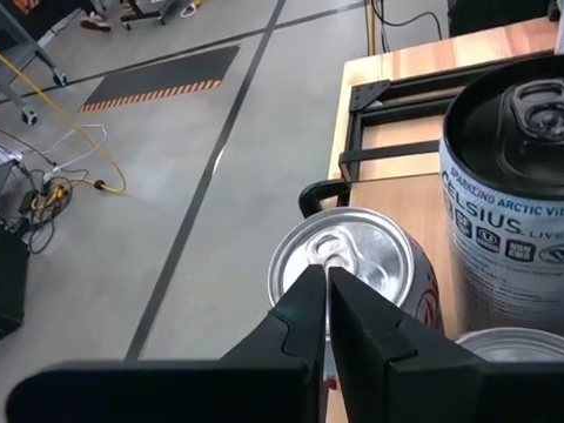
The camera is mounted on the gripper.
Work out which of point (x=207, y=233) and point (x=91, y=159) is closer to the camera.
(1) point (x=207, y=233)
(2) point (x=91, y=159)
1
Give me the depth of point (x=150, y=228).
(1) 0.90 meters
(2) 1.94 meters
2
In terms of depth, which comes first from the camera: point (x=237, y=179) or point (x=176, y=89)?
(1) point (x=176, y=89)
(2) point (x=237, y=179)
2
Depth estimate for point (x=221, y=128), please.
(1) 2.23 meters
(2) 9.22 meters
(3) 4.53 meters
1
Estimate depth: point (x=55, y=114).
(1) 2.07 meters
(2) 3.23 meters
2
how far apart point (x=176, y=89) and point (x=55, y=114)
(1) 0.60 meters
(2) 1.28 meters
2
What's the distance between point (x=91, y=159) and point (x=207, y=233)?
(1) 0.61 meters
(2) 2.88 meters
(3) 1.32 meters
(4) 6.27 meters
3
